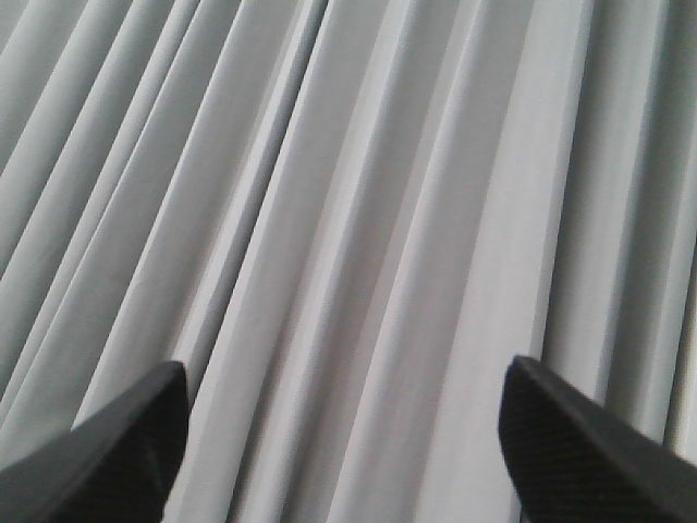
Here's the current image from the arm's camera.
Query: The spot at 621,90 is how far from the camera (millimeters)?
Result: The z-distance from the camera to the spot at 621,90 is 744 millimeters.
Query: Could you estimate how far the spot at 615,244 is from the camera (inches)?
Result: Looking through the camera, the spot at 615,244 is about 27.5 inches away.
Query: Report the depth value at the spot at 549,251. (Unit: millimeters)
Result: The spot at 549,251 appears at a camera distance of 701 millimeters.
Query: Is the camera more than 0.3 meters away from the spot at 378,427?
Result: yes
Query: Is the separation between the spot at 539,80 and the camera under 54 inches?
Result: yes
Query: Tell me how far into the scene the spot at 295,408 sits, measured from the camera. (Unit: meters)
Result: The spot at 295,408 lies at roughly 0.725 meters from the camera.
